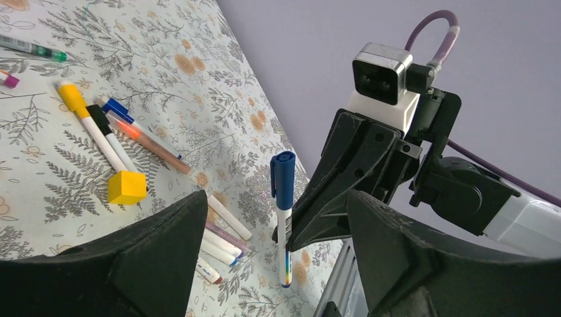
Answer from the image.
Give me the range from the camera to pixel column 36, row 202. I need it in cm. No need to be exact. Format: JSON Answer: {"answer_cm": 23}
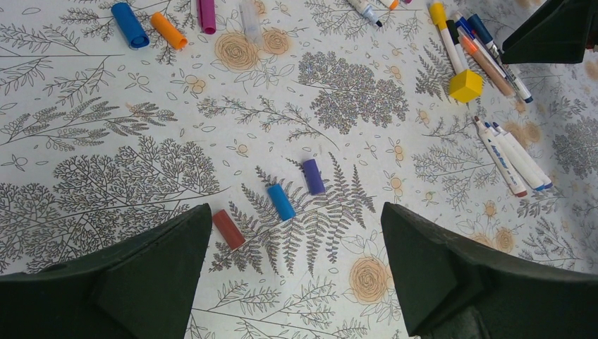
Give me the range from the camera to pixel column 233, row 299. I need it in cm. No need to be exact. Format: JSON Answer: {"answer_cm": 23}
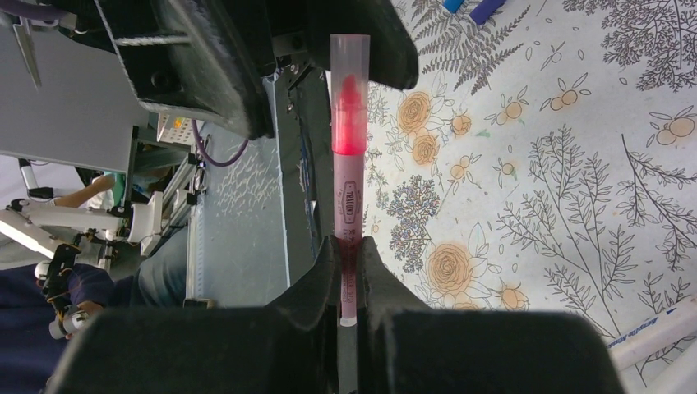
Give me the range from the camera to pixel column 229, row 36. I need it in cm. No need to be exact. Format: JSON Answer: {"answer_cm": 9}
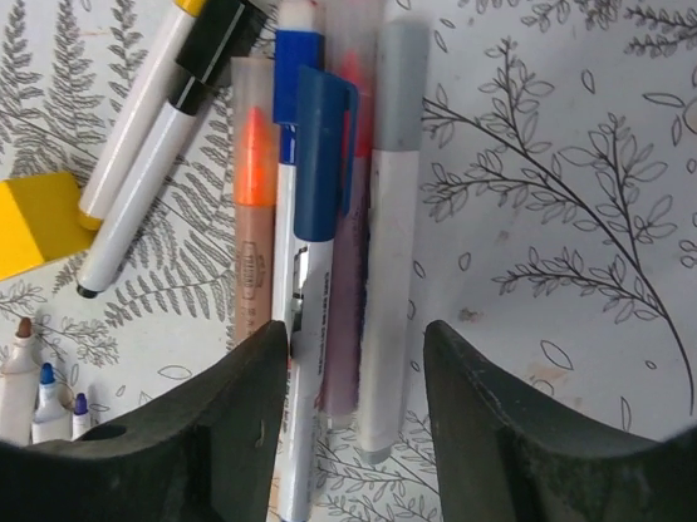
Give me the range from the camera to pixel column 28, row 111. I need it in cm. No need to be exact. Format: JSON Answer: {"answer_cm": 17}
